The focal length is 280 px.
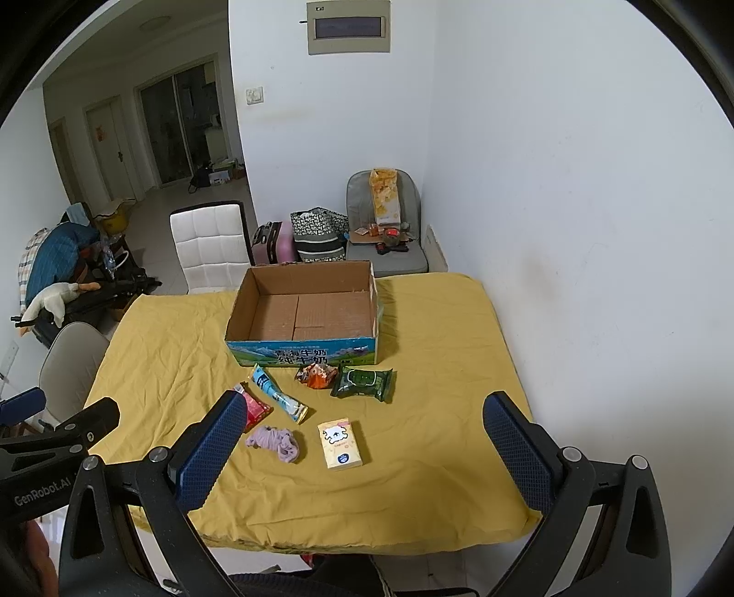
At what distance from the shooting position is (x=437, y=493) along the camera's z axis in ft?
1.371

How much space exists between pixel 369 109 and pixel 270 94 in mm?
487

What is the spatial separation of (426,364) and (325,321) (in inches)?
10.72

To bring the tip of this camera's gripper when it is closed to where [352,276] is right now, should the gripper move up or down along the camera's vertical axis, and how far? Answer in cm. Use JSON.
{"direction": "up", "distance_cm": 12.6}

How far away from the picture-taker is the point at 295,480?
0.448 m

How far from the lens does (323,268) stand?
28.35 inches

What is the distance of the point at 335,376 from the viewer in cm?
58.6

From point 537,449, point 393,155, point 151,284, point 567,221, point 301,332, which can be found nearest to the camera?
point 537,449

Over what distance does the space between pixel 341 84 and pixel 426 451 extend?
1.447 metres

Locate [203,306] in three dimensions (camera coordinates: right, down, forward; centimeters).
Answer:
(-47.5, -1.4, 75.0)

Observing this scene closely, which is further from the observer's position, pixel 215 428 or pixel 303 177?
pixel 303 177

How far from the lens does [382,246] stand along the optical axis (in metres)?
1.402

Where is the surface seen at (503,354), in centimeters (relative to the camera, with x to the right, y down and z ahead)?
(32.2, 10.1, 59.3)

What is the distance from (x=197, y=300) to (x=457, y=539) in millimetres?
900

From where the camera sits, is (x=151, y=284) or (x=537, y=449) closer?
(x=537, y=449)

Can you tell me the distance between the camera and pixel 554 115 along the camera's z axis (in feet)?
1.127

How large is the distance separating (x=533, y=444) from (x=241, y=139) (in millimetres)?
1597

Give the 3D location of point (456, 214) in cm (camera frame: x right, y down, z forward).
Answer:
(34.3, -35.5, 96.8)

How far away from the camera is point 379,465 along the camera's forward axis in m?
0.467

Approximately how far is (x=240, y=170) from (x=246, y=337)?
3.738m

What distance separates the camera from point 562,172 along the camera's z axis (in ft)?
1.232

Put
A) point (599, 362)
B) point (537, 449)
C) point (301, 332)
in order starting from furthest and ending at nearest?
point (301, 332) > point (599, 362) > point (537, 449)

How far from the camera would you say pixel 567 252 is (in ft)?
1.328

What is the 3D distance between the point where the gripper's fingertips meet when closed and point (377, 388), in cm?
43.8

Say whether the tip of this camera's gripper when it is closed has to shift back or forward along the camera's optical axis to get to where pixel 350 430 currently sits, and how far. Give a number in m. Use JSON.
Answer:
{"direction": "forward", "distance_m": 0.357}

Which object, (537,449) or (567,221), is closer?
(537,449)

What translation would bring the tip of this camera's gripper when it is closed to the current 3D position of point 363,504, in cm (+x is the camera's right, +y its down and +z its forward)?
(-0.2, 30.3, 28.8)
